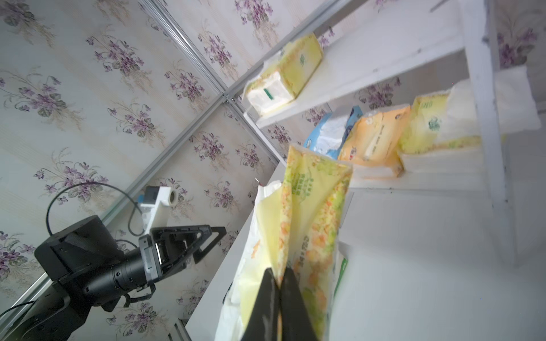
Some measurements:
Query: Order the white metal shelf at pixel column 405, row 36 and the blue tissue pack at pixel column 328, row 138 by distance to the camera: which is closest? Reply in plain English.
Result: The white metal shelf is closer.
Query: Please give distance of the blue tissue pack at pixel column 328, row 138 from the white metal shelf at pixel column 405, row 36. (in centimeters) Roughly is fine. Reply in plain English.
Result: ~20 cm
